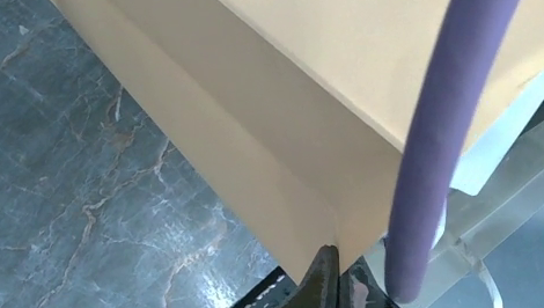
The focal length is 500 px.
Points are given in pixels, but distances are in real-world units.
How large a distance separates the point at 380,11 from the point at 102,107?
24.5 centimetres

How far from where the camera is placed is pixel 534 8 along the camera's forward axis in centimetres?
10.4

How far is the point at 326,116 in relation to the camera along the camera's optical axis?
11.0 centimetres

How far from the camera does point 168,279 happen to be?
13.12 inches

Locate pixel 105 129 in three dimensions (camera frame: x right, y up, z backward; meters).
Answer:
(-0.098, 0.014, -0.322)

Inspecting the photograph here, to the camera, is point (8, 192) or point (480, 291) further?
point (480, 291)

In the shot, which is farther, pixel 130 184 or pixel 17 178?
pixel 130 184

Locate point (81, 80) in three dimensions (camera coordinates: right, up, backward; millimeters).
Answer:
(-110, 42, -317)

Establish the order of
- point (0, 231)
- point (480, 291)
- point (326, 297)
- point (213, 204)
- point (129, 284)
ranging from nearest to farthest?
point (326, 297) → point (0, 231) → point (129, 284) → point (213, 204) → point (480, 291)

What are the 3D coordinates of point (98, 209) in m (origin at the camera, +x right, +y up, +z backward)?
(-0.102, -0.034, -0.316)

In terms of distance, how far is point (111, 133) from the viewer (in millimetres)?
323

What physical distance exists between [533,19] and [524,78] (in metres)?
0.01

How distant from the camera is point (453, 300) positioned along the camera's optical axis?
47.3 centimetres

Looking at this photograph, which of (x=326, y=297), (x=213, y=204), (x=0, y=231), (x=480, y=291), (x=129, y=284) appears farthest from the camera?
(x=480, y=291)

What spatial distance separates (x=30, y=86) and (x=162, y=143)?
0.258ft

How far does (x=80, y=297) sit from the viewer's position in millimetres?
306

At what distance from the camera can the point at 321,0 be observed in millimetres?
113

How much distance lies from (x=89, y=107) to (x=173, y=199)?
2.94 inches

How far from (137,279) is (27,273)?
0.197 feet

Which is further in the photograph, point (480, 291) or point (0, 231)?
point (480, 291)

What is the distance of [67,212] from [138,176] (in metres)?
0.04

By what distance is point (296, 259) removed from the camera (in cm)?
15.8

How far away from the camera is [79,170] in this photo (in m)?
0.31
